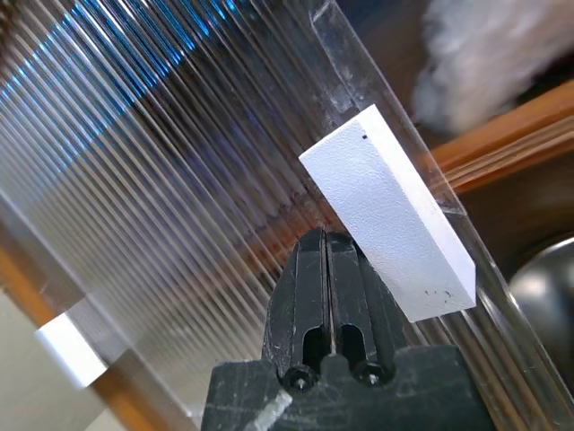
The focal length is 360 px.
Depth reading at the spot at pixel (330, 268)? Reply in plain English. The spot at pixel (330, 268) appears at a camera distance of 8.7 cm.
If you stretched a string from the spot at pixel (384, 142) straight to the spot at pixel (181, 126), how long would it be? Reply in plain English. The actual distance between the spot at pixel (384, 142) and the spot at pixel (181, 126) is close to 10.6 cm.
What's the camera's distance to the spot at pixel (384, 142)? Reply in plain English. Measured from the camera, the spot at pixel (384, 142) is 8.8 cm away.
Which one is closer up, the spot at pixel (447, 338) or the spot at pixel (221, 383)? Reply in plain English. Of the two, the spot at pixel (447, 338) and the spot at pixel (221, 383), the one nearest the camera is the spot at pixel (221, 383).
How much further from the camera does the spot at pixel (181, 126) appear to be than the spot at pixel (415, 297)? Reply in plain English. Behind the spot at pixel (415, 297), at a greater camera distance, sits the spot at pixel (181, 126), by 6.5 cm.
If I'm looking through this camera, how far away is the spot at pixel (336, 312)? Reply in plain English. The depth of the spot at pixel (336, 312) is 7.3 cm.
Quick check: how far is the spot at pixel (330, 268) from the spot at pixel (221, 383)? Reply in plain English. The segment joining the spot at pixel (330, 268) and the spot at pixel (221, 383) has a length of 3.8 cm.
